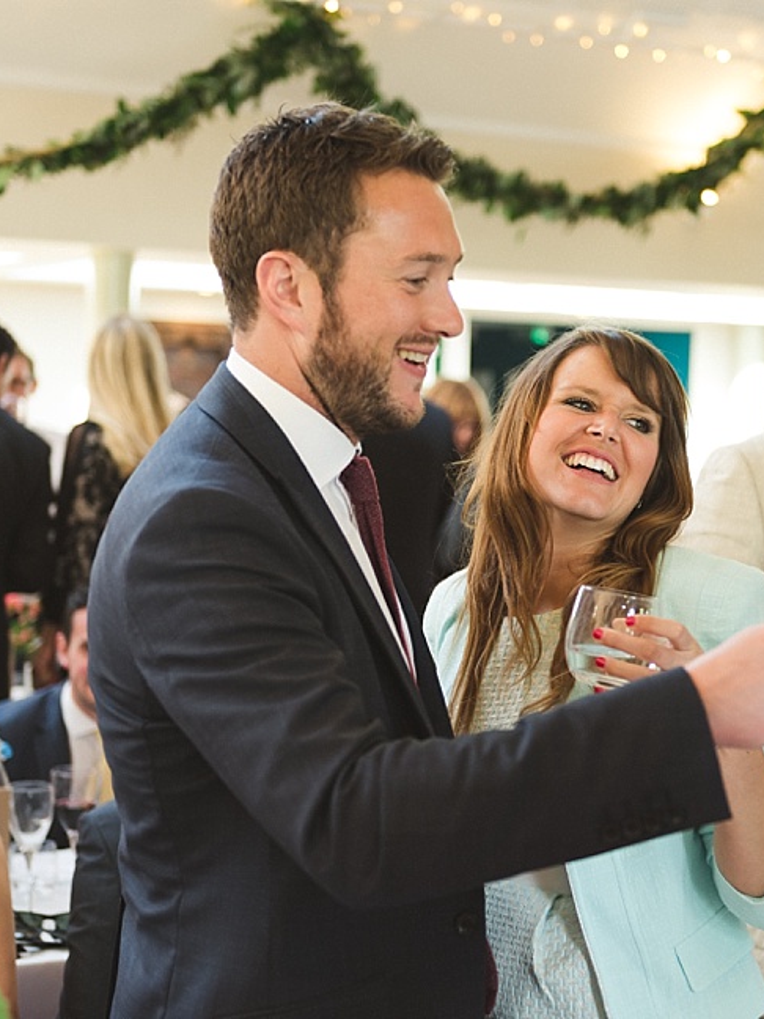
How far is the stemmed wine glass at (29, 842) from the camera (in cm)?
280.7
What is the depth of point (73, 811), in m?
3.121
